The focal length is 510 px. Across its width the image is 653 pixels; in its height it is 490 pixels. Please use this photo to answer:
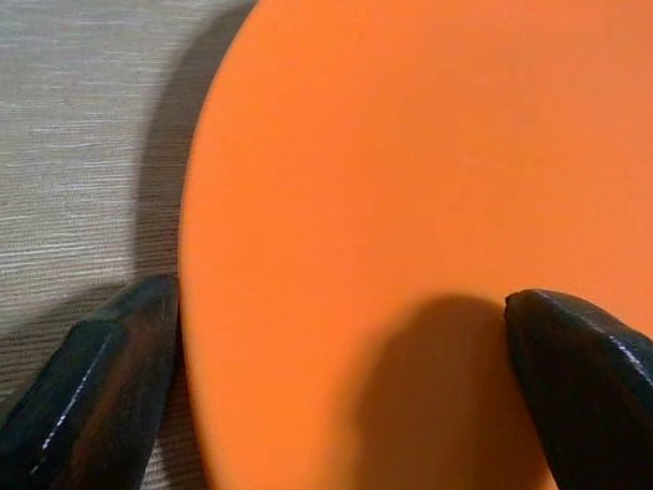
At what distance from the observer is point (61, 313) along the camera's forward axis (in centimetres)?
10.0

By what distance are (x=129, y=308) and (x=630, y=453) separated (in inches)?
2.98

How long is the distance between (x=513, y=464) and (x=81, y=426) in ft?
0.240

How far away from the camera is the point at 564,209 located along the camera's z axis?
0.127 m

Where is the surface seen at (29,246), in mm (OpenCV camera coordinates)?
(-68, 0, 110)

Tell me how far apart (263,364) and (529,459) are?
51mm

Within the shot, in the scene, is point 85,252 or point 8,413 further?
point 85,252

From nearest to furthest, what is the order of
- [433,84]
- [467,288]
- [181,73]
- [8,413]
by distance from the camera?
[8,413] < [467,288] < [433,84] < [181,73]

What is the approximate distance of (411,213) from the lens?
11.7 centimetres

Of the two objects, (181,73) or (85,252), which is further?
(181,73)

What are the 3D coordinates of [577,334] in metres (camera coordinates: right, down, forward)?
(0.040, 0.014, 0.080)

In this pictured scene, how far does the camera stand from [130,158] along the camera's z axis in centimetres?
13.4

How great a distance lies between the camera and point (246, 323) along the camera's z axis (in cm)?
9.1

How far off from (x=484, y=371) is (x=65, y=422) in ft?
0.249

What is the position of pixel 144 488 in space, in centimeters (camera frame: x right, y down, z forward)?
(-3.1, 4.2, 8.2)

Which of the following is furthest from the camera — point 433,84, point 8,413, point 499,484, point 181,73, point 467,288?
point 181,73

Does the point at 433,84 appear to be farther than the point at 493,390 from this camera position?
Yes

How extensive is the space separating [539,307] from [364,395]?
35 mm

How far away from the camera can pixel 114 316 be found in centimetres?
7.6

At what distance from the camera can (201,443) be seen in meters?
0.078

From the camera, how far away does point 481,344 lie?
0.339ft

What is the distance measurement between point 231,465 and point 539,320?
0.058 metres

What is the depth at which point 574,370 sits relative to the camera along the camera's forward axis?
8.0 centimetres
